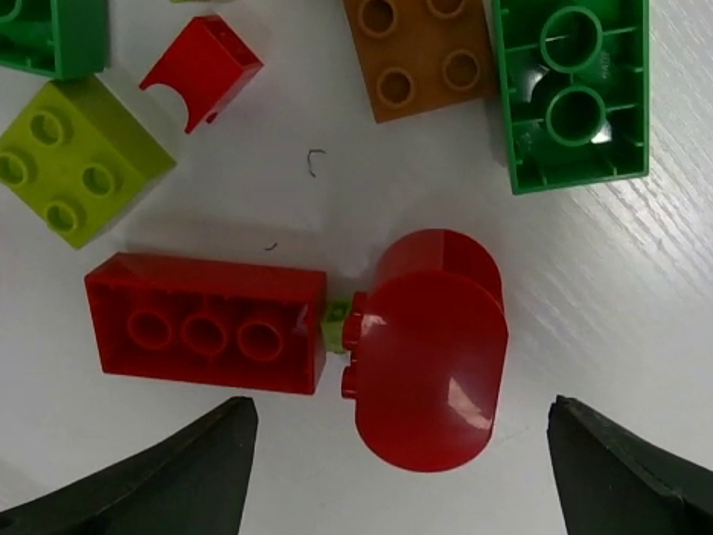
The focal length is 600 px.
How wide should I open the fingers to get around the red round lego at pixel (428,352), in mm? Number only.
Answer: 43
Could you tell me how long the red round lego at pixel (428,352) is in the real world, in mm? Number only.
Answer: 69
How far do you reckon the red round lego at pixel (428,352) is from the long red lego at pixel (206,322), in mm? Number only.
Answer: 67
